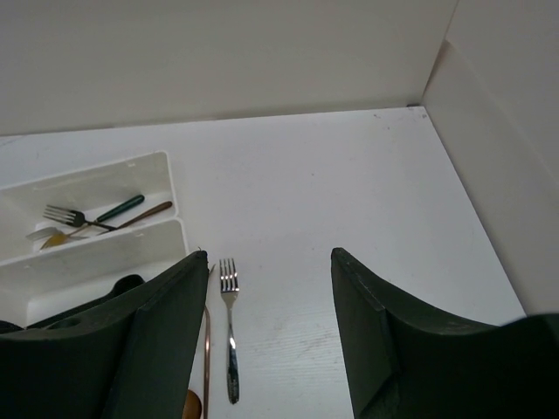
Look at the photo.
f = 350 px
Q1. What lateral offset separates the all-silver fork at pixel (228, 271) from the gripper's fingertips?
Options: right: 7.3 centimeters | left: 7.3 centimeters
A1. left: 7.3 centimeters

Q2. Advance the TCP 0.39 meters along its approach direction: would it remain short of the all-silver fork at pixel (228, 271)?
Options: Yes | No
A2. No

